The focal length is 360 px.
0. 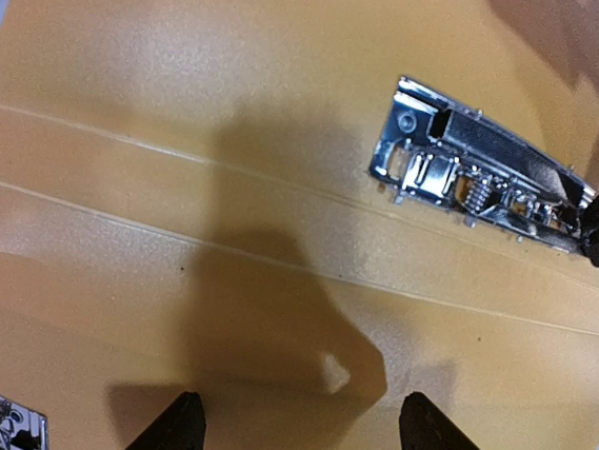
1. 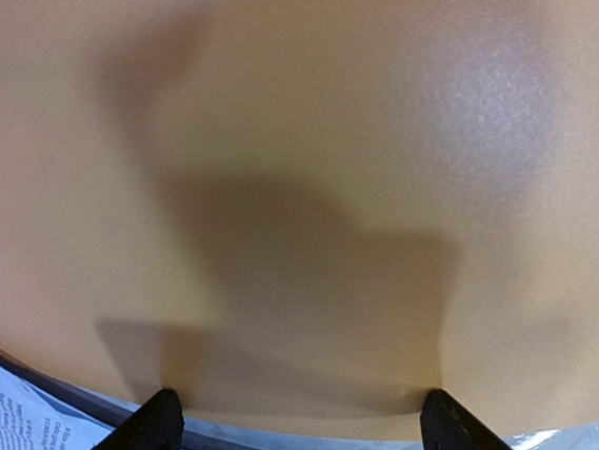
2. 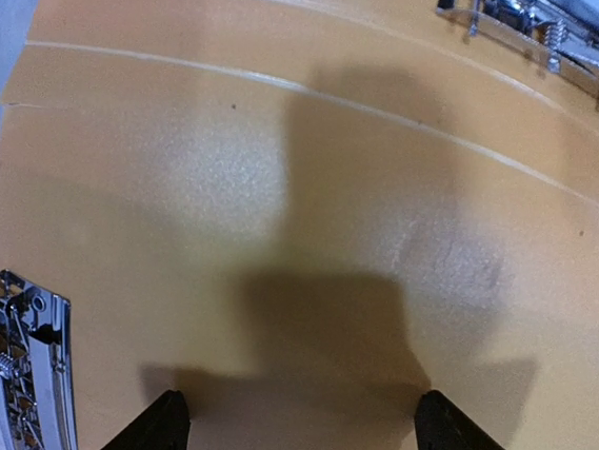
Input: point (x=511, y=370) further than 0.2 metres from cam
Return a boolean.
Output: false
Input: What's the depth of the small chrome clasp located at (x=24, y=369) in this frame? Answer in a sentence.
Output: The distance from the camera to the small chrome clasp located at (x=24, y=369) is 0.088 metres.
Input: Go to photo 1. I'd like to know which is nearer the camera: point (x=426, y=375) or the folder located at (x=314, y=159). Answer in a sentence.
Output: Of point (x=426, y=375) and the folder located at (x=314, y=159), the camera is closer to the folder located at (x=314, y=159).
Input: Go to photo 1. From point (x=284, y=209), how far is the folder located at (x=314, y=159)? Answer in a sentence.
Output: The distance from point (x=284, y=209) to the folder located at (x=314, y=159) is 0.010 metres.
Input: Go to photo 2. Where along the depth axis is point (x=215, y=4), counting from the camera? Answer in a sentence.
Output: The scene depth at point (x=215, y=4) is 0.075 metres.
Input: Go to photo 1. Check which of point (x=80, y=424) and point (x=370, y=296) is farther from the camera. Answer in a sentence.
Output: Comparing point (x=80, y=424) with point (x=370, y=296), the object at greater depth is point (x=80, y=424).
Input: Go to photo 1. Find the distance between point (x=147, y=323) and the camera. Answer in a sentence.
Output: Along the camera's viewing axis, point (x=147, y=323) is 0.076 metres out.
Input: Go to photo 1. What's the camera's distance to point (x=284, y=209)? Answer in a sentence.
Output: The depth of point (x=284, y=209) is 0.060 metres.
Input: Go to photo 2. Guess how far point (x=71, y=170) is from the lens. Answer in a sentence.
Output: Measured from the camera, point (x=71, y=170) is 0.082 metres away.
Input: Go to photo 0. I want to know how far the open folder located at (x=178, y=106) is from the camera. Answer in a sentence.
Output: Seen from the camera, the open folder located at (x=178, y=106) lies at a depth of 0.085 metres.
